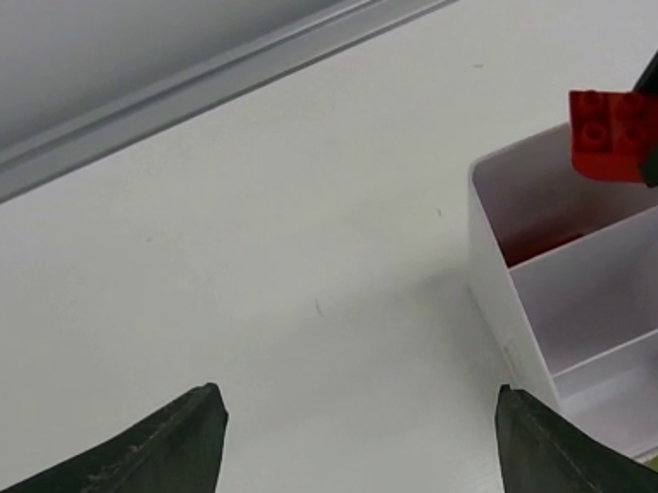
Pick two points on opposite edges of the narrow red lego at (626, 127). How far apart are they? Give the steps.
Actual span ≈ 3.5 cm
Edge pixels: (625, 182), (628, 94)
Apparent span = √((628 - 625)² + (182 - 94)²) = 88 px
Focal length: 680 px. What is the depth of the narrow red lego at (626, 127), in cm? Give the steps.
Distance = focal length · actual span / apparent span = 680 · 3.5 / 88 = 27.0 cm
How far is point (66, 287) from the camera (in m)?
0.453
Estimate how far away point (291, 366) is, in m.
0.425
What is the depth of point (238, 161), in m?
0.476
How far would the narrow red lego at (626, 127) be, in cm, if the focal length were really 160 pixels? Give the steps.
Distance = focal length · actual span / apparent span = 160 · 3.5 / 88 = 6.4 cm
